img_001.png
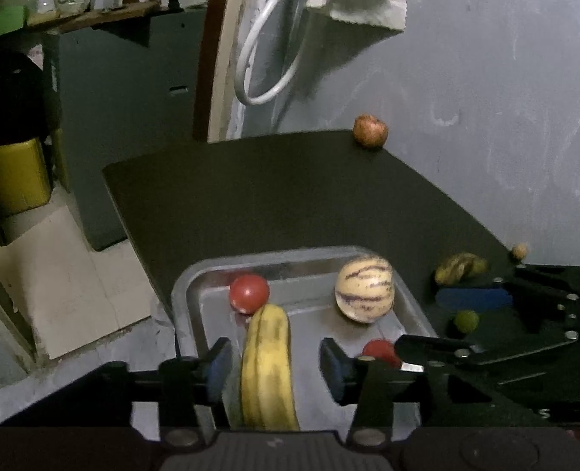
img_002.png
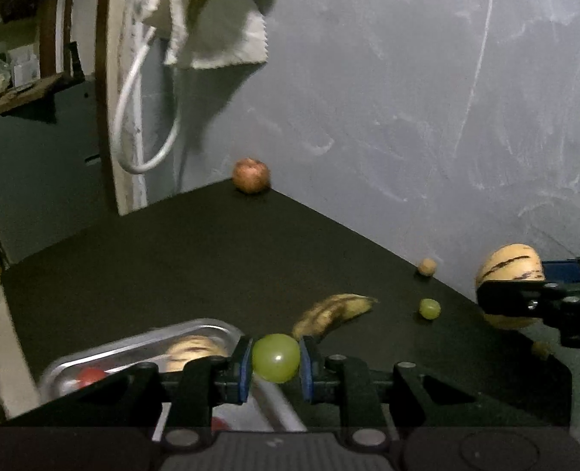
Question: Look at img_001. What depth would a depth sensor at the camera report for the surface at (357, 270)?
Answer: 237 mm

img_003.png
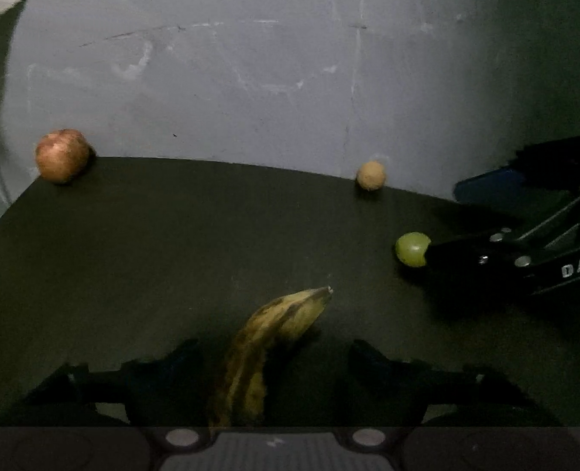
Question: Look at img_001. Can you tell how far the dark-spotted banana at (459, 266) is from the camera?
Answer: 302 mm

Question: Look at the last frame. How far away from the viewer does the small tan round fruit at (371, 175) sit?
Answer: 268 mm

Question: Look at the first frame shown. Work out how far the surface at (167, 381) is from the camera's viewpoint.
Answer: 87 mm

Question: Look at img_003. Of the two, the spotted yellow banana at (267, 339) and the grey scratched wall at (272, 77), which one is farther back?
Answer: the grey scratched wall

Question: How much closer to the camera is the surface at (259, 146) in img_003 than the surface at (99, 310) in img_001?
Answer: 659 mm

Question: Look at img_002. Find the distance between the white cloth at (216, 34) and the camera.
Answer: 458 mm

